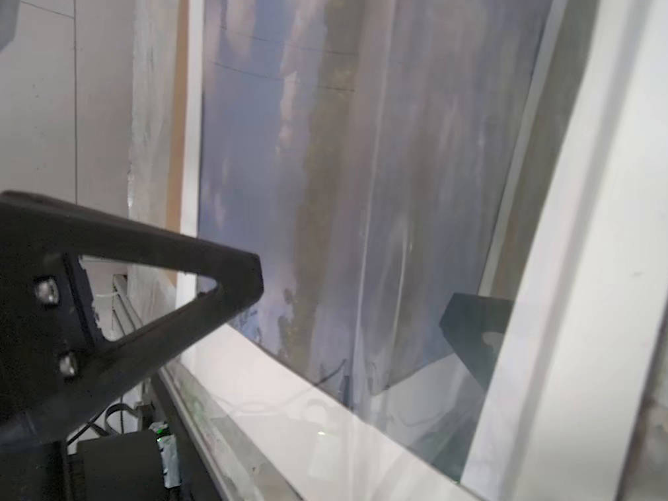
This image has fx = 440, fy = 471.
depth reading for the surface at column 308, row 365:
19.0 cm
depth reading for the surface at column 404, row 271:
14.4 cm
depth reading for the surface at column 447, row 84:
13.2 cm
